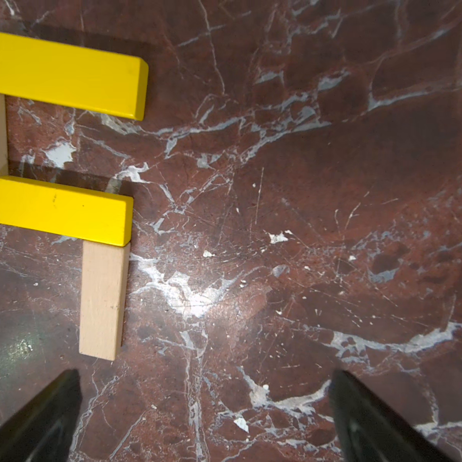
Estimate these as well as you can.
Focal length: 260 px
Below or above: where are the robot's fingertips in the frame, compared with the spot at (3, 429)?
Above
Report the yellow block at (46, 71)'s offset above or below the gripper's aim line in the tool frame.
9.8 centimetres up
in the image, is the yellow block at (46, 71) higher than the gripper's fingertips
Yes
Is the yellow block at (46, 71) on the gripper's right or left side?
Left
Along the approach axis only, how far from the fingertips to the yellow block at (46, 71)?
About 10.8 centimetres
